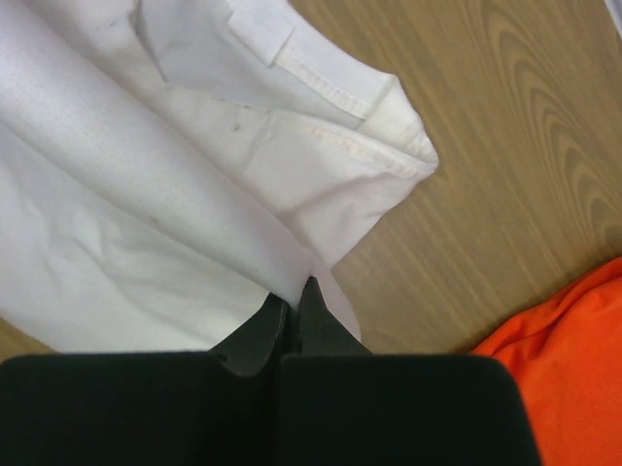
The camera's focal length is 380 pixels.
[INFO] depth at point (x=353, y=184): 23.1cm
[INFO] camera range to point (x=512, y=290): 26.6cm
[INFO] farther item, point (x=417, y=260) vs point (x=38, y=232): point (x=417, y=260)
[INFO] camera range to point (x=250, y=407): 4.9cm
[INFO] sensor-to-point (x=239, y=42) distance: 20.9cm
[INFO] Distance (point (x=512, y=290), point (x=250, y=407)): 26.3cm
